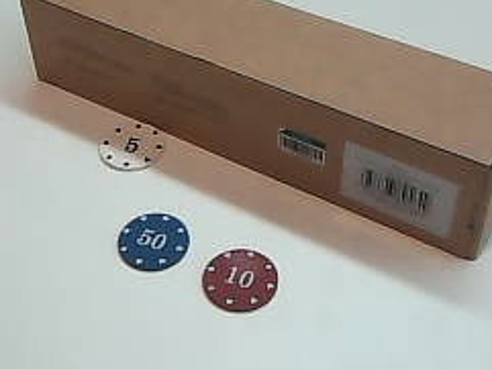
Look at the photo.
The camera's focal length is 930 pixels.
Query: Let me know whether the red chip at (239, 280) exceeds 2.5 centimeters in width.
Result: yes
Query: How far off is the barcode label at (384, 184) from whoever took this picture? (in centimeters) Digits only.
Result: 47.0
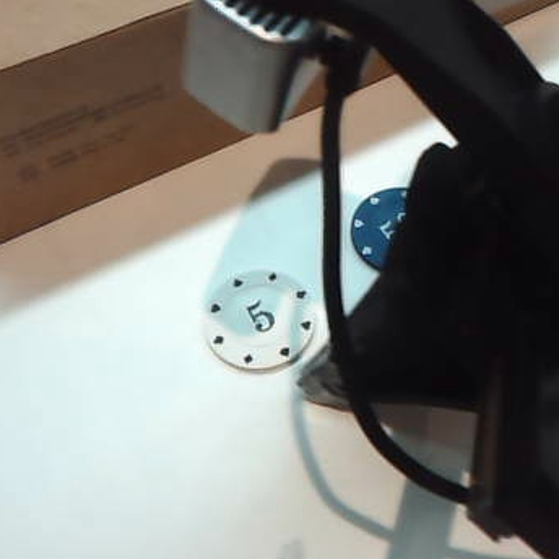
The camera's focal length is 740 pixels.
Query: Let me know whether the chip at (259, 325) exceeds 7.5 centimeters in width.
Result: no
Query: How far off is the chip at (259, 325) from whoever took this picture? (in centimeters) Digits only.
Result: 25.2
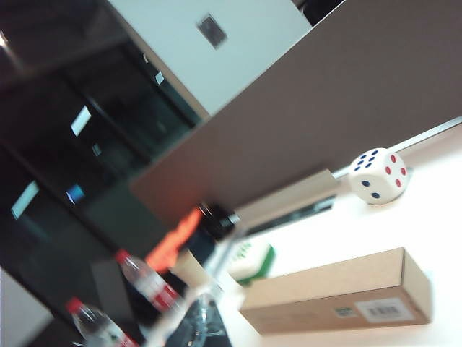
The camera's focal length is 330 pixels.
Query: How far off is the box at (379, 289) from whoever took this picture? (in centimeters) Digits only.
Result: 39.8
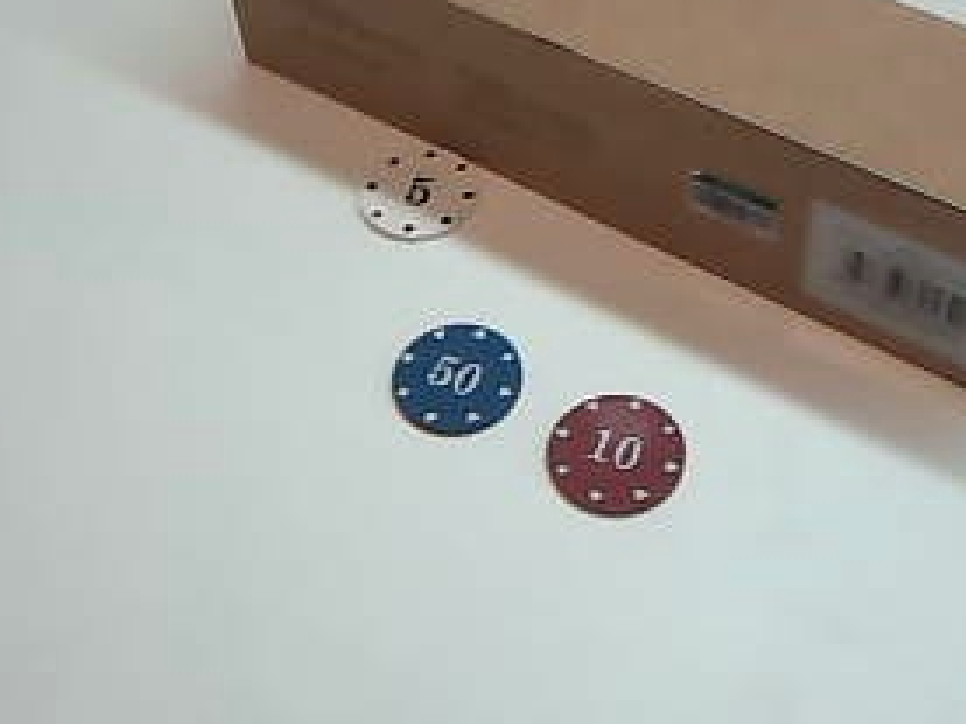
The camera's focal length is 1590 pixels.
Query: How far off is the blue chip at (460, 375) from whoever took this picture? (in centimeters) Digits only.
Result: 46.4
